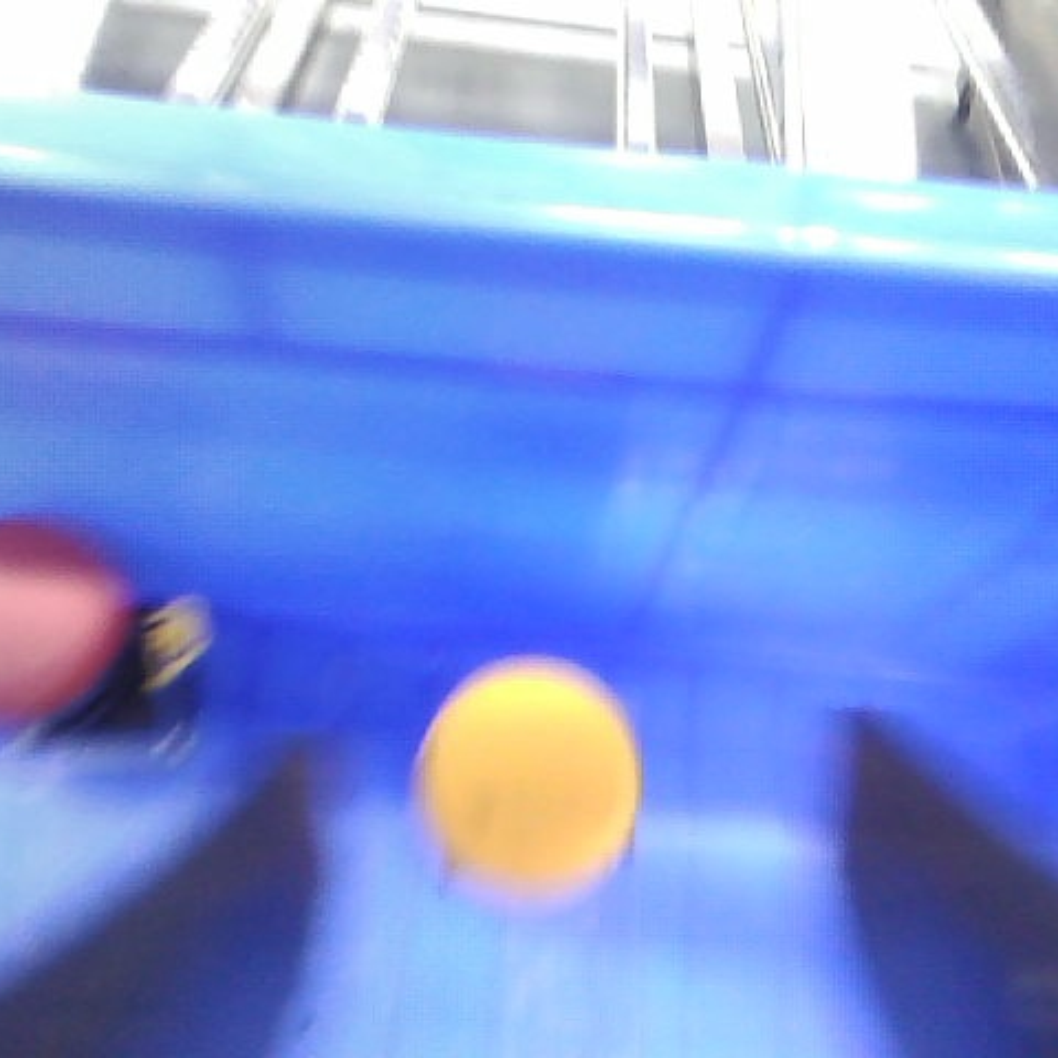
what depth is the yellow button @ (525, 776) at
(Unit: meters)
0.184 meters
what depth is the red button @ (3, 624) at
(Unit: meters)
0.187 meters
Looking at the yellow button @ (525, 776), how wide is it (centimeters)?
3.9 centimeters
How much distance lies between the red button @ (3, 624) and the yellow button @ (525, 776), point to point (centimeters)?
9.4 centimeters
